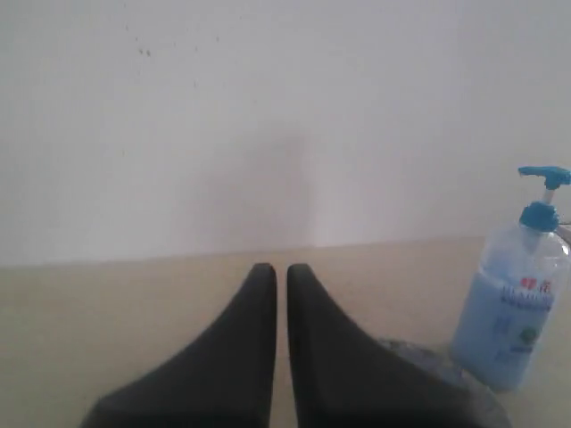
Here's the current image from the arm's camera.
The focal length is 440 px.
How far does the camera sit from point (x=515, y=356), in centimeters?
48.0 cm
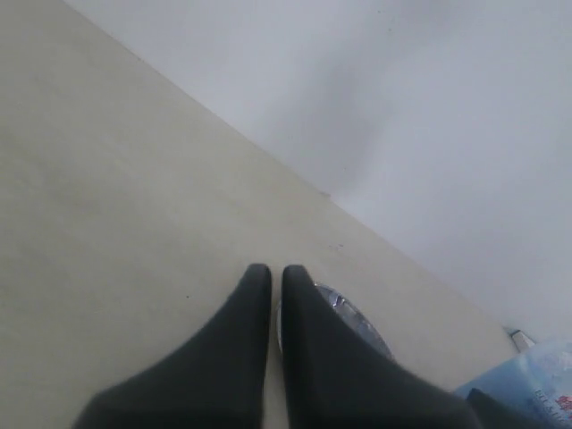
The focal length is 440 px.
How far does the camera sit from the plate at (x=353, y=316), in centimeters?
53.4 cm
